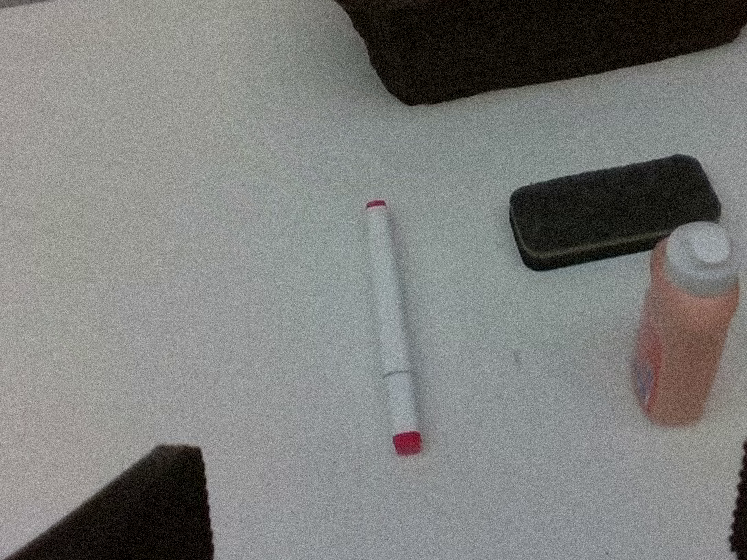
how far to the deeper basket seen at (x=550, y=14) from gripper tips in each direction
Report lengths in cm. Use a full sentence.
For the jaws to reach the deeper basket seen at (x=550, y=14), they need to travel 6.0 centimetres to the right, 1.9 centimetres up and 40.7 centimetres forward.
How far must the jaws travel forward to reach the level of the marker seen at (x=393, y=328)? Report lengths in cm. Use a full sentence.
Looking down the gripper's axis, the fingertips are behind the marker seen at (x=393, y=328) by 26.9 centimetres.
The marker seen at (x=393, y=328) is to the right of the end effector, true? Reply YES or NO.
NO.
